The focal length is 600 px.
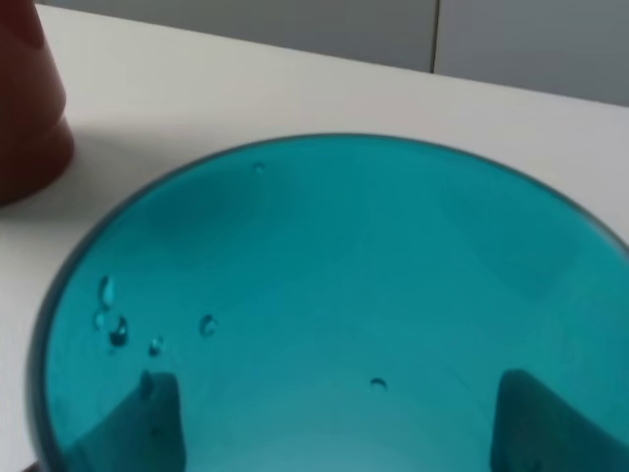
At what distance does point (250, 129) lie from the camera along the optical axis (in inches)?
10.72

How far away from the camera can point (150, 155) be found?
0.260m

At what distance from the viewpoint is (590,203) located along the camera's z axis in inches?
9.05

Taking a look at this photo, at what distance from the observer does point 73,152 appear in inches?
10.08

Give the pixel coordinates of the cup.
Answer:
[335, 295]

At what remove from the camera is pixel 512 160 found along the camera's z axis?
9.83 inches
